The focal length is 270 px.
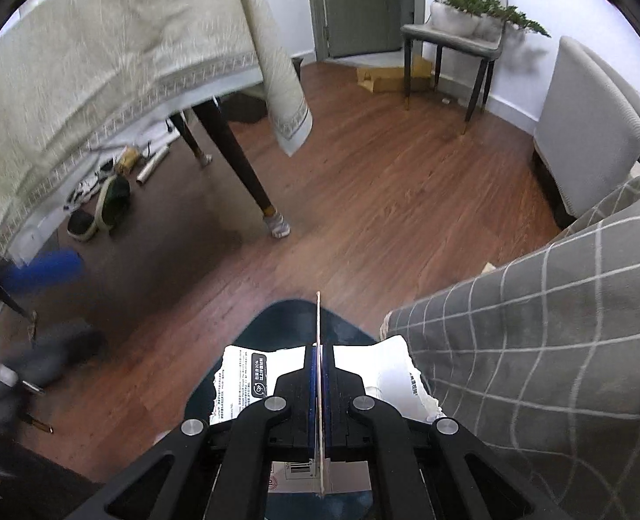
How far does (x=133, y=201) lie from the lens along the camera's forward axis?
925 millimetres

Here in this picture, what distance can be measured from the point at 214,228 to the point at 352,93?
106.2cm

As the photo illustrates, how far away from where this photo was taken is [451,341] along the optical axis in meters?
0.22

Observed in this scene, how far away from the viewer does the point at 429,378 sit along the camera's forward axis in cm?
26.1

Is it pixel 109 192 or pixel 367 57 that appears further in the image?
pixel 367 57

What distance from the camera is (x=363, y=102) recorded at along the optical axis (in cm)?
117.5

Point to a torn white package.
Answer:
[249,384]

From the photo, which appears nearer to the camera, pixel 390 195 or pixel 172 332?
pixel 172 332

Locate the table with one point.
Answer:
[78,72]

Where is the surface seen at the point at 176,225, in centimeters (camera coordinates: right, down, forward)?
(-47.3, -12.3, 80.2)

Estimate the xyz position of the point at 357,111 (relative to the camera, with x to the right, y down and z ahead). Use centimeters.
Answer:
(17.2, -69.4, 111.6)

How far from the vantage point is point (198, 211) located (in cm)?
82.4

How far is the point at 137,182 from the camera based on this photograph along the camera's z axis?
3.296 feet

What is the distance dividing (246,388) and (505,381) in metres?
0.15

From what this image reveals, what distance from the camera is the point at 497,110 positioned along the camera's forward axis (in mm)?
1107

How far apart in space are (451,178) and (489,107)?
2.795ft

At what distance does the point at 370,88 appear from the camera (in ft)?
4.15

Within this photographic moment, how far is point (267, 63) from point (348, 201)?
1.671 feet

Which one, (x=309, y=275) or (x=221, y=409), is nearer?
(x=221, y=409)
